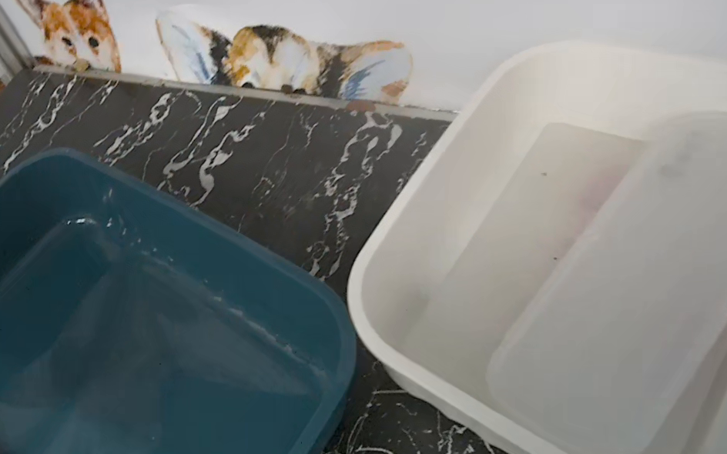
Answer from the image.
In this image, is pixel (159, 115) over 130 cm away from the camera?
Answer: no
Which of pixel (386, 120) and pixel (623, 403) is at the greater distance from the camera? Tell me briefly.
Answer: Pixel (386, 120) is further.
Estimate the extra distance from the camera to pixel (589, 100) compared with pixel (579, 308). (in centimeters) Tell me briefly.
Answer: About 9.4 cm further away.
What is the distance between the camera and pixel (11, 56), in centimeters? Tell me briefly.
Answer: Close to 64.8 cm.
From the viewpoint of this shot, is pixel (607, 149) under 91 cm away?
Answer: yes
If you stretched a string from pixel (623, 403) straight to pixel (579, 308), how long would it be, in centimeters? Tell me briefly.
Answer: I get 5.0 cm.
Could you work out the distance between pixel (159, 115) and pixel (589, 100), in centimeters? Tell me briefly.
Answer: Around 38.7 cm, point to point.
